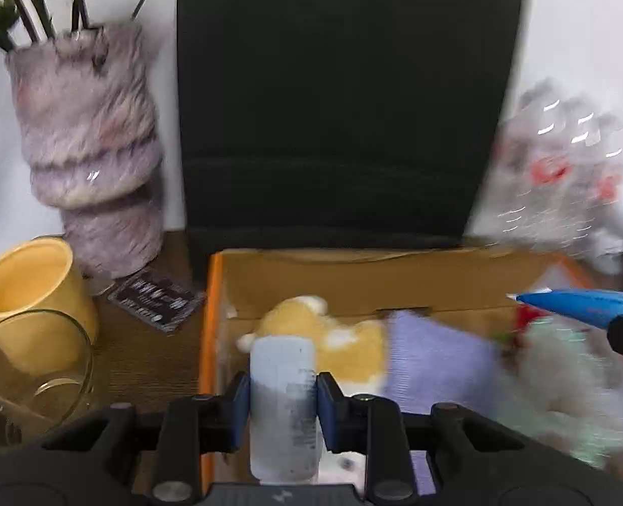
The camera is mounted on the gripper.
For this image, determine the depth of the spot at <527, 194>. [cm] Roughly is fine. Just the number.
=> 39
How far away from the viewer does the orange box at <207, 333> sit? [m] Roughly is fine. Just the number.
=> 0.21
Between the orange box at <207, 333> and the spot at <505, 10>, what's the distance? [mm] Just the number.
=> 306
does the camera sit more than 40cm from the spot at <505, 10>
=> No.
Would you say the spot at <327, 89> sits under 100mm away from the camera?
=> No.
